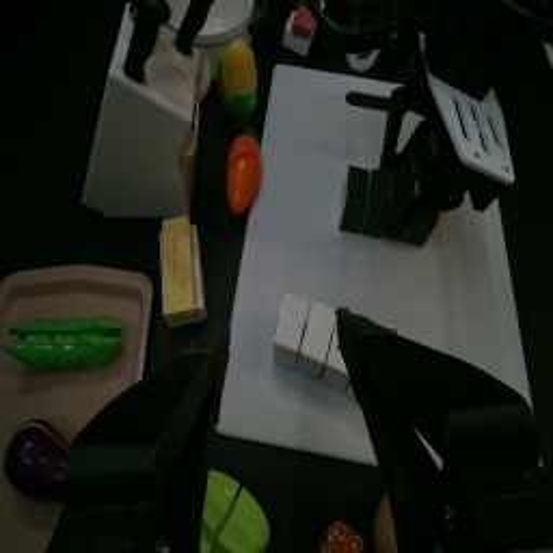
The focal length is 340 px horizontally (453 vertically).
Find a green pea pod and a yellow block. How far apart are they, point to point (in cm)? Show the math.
Green pea pod: at (63, 340), depth ≈ 27.7 cm
Yellow block: at (186, 271), depth ≈ 29.9 cm
Gap in the image plane ≈ 10.5 cm
Depth gap = 29.9 - 27.7 = 2.2 cm
Total distance = √(gap in the image plane² + depth gap²) = √(10.5² + 2.2²) = 10.7 cm
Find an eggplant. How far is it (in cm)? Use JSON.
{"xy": [37, 456], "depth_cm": 23.5}
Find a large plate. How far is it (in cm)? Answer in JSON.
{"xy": [89, 400], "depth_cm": 28.4}
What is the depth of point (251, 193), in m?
0.349
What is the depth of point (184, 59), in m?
0.290
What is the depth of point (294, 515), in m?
0.260
